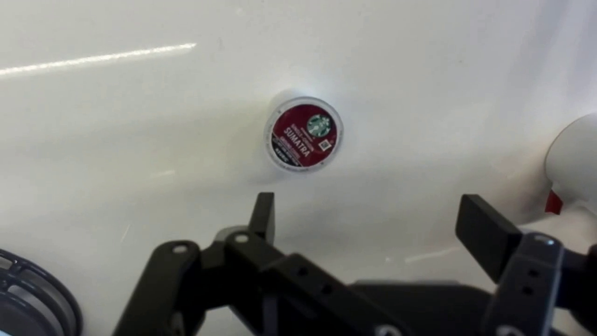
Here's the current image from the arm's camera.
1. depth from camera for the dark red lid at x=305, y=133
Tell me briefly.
Close to 0.204 metres.
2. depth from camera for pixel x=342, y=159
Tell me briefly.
Close to 0.269 metres.
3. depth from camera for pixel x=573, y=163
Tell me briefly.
Close to 0.275 metres.
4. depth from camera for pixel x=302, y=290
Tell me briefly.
Close to 0.084 metres.
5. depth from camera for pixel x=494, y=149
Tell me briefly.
Close to 0.288 metres.
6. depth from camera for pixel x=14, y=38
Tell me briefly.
Close to 0.197 metres.
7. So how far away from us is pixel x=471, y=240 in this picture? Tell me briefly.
I'd estimate 0.147 metres.
